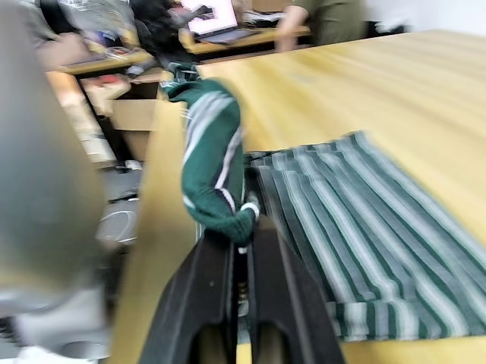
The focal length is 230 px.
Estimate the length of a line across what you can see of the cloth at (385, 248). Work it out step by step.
Actual size ≈ 26.0 cm
Opposite edges: (324, 143), (437, 337)
Size in the image = √((437 − 324)² + (337 − 143)²) = 225 px
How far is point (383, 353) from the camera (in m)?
0.161
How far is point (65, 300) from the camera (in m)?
0.203
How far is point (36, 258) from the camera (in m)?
0.172
